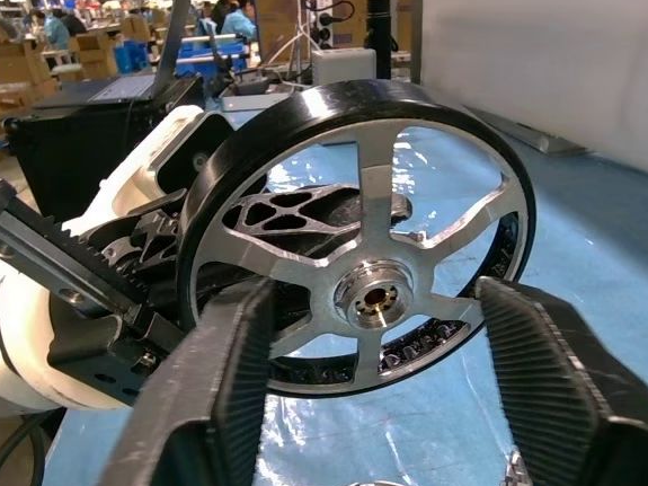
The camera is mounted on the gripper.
- point [615, 272] camera distance: 0.472 metres.
- point [548, 484] distance from lens: 0.071 metres.
- point [489, 292]–point [548, 484] distance: 0.036 metres.
- camera depth of point [414, 301]: 0.109 metres.
- further back: point [99, 211] or point [617, 480]: Point [99, 211].
- more remote of point [109, 190] and point [489, 292]: Point [109, 190].
